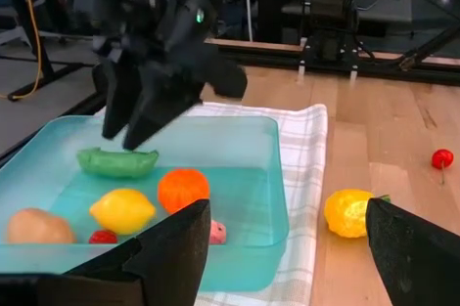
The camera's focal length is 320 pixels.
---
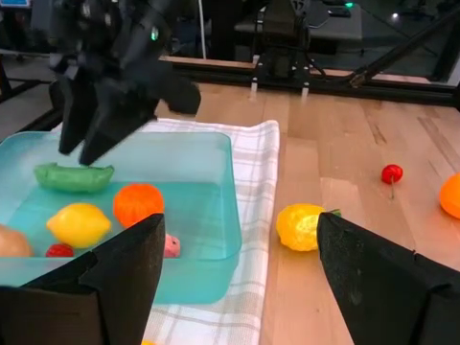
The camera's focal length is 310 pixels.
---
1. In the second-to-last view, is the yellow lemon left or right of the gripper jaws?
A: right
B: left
B
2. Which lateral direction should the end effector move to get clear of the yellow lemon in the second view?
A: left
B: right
B
